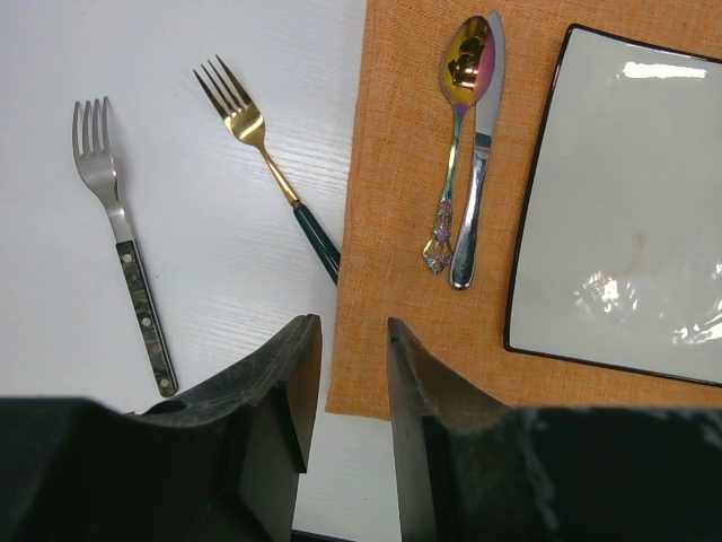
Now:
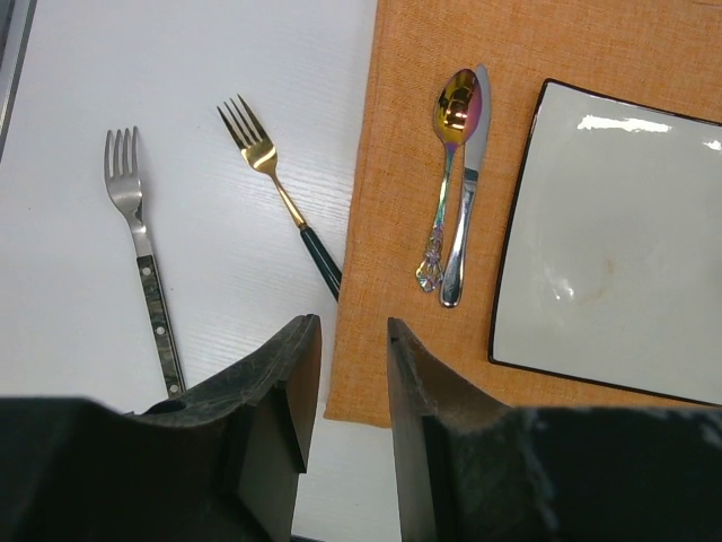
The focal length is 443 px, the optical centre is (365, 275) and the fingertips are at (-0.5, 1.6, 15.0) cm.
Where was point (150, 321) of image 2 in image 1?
[135, 312]
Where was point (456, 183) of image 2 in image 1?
[466, 150]
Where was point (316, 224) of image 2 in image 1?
[310, 201]
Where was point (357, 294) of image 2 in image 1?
[357, 278]
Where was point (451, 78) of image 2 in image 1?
[460, 28]
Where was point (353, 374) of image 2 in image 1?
[355, 365]
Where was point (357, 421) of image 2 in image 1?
[360, 415]
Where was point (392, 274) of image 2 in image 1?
[395, 255]
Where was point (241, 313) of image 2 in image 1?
[233, 300]
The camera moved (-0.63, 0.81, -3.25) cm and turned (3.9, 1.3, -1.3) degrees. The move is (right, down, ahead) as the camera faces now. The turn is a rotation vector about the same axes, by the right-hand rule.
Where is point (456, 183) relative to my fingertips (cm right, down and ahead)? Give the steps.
In image 1: (466, 150)
Lens distortion: small
Corrected for the turn = (466, 150) rotated by (-3.9, -1.3, 1.3) degrees = (456, 185)
Parallax in y = 185 − 183 = 2 px, too small to triangulate
Depth ≈ 34.4 cm
Right of the camera = (x − centre x) × depth / focal length = (456 − 365) × 34.4 / 443 = 7.1 cm
Down from the camera = (y − centre y) × depth / focal length = (183 − 275) × 34.4 / 443 = -7.1 cm
Offset = (right, down, depth) − fingertips = (7.1, -7.1, 34.4) − (-0.5, 1.6, 15.0) = (7.6, -8.7, 19.4) cm
Between the fingers? no
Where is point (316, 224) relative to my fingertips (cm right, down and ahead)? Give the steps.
In image 1: (310, 201)
Lens distortion: small
Corrected for the turn = (310, 201) rotated by (-3.9, -1.3, 1.3) degrees = (302, 230)
Parallax in x = 302 − 316 = -14 px
Pixels from centre = 302 − 365 = -63 px
Depth = (focal length × move right − pixels from centre × move ahead) / parallax = (443 × (-0.63) − (-63) × (-3.25)) / (-14) = (-279.09 − 204.75) / (-14) = -483.84 / (-14) = 34.6 cm
Right of the camera = (x − centre x) × depth / focal length = (316 − 365) × 34.6 / 443 = -3.8 cm
Down from the camera = (y − centre y) × depth / focal length = (224 − 275) × 34.6 / 443 = -4.0 cm
Offset = (right, down, depth) − fingertips = (-3.8, -4.0, 34.6) − (-0.5, 1.6, 15.0) = (-3.3, -5.6, 19.6) cm
Between the fingers? no
